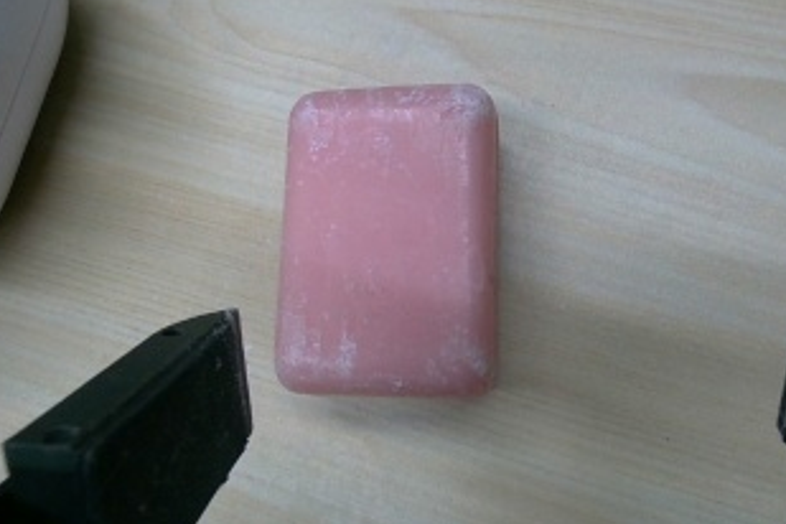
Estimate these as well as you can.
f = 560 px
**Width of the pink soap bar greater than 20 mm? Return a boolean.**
True

